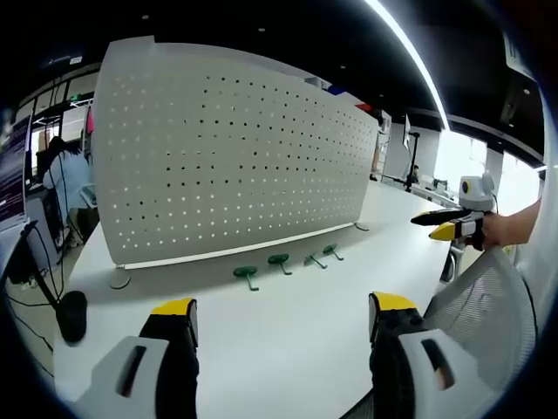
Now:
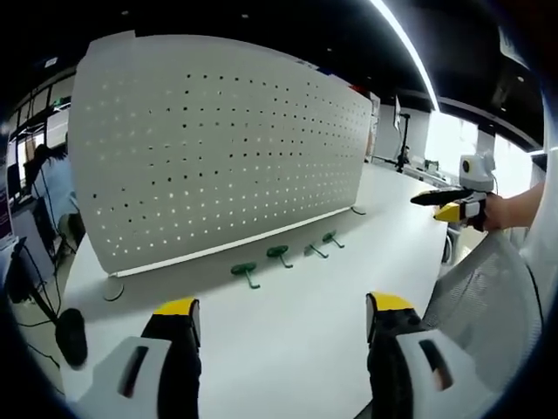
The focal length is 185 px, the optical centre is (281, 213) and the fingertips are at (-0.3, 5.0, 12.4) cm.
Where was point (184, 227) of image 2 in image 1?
[193, 229]
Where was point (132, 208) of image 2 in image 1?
[146, 206]
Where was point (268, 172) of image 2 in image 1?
[275, 185]
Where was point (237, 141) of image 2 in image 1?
[247, 154]
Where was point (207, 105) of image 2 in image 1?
[221, 118]
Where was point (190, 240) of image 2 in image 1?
[198, 242]
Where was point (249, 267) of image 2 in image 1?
[250, 271]
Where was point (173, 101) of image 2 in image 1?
[190, 112]
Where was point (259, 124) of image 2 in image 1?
[268, 139]
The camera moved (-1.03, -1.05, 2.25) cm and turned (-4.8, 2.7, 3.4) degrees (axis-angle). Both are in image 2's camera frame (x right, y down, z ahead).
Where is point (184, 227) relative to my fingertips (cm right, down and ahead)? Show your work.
Same point in image 1: (193, 229)
Lens distortion: small
Corrected for the turn = (193, 229) rotated by (4.8, -2.7, -3.4) degrees = (183, 219)
Shift in y = 219 - 227 = -8 px, too small to triangulate
Depth ≈ 28.1 cm
Right of the camera ≈ -16.4 cm
Down from the camera ≈ 2.3 cm
From the fingertips = (right, down, depth) - fingertips = (-16.4, 2.3, 28.1) - (-0.3, 5.0, 12.4) = (-16.1, -2.7, 15.7) cm
If I closed now, would that point be between the fingertips? no
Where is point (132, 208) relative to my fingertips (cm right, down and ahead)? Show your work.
Same point in image 1: (146, 206)
Lens distortion: too large to triangulate
Depth ≈ 21.1 cm
Right of the camera ≈ -22.5 cm
Down from the camera ≈ -0.8 cm
From the fingertips = (right, down, depth) - fingertips = (-22.5, -0.8, 21.1) - (-0.3, 5.0, 12.4) = (-22.2, -5.8, 8.7) cm
If I closed now, would that point be between the fingertips? no
